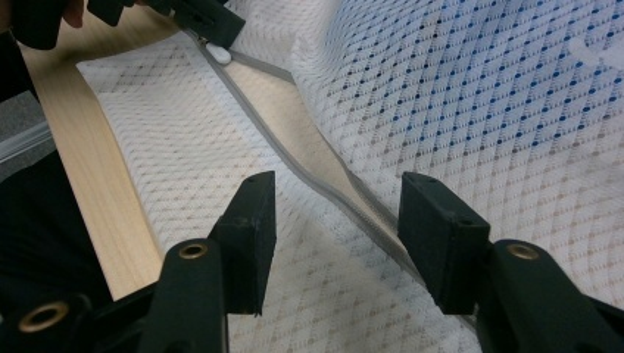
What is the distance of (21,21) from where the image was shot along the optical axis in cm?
21.2

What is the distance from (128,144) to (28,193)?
0.162 m

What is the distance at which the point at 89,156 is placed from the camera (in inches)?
7.44

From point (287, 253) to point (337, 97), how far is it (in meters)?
0.081

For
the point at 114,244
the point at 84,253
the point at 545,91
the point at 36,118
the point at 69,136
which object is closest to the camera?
the point at 545,91

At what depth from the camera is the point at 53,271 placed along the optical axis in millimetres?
233

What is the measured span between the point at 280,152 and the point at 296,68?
0.051 m

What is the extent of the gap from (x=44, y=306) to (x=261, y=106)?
0.495ft

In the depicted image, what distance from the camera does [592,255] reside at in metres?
0.122

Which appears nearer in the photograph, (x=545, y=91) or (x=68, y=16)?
(x=545, y=91)

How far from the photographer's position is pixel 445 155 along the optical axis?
0.482ft

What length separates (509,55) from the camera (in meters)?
0.132

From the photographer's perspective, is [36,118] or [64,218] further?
[36,118]

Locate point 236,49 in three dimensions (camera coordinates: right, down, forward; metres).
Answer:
(-0.051, -0.088, 0.219)

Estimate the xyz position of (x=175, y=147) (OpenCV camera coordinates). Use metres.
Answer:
(-0.076, -0.017, 0.180)

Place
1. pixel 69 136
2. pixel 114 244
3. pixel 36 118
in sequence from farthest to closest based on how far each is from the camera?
1. pixel 36 118
2. pixel 69 136
3. pixel 114 244

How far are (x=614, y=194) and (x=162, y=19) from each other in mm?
313

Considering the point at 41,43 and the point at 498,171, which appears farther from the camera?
the point at 41,43

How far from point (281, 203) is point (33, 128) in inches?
51.29

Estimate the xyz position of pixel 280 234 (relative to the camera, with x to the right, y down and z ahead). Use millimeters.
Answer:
(-14, 26, 145)

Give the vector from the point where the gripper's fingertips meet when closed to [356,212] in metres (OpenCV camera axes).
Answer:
(0.012, 0.008, 0.033)

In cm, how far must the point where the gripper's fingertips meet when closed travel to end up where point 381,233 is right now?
3.7

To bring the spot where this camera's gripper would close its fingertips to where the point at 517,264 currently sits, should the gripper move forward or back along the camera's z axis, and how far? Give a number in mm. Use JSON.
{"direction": "back", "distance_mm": 51}

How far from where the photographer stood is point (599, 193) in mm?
125

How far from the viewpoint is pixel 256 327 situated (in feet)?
0.407

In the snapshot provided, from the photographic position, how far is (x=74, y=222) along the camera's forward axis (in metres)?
0.258

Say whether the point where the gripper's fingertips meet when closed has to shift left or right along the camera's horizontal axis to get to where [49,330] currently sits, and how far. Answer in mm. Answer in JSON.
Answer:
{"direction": "left", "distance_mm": 53}
